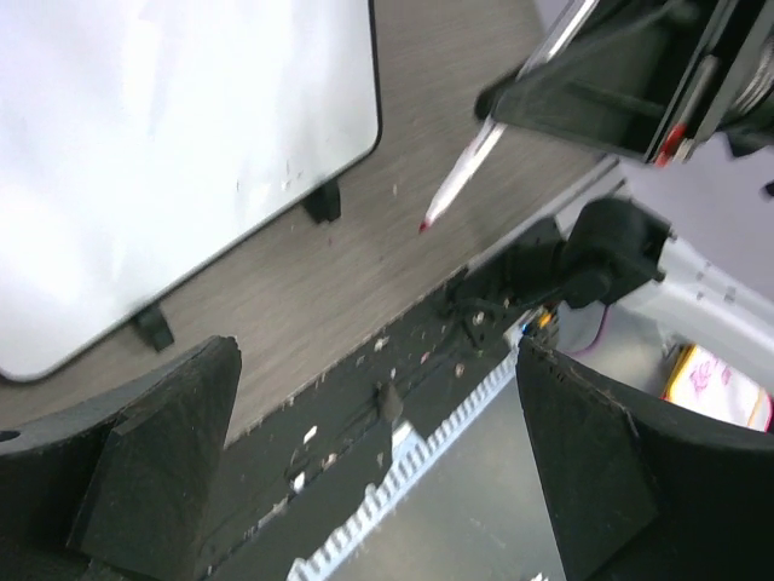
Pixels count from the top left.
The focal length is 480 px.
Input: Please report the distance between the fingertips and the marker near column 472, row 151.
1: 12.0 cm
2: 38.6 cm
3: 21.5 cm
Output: 1
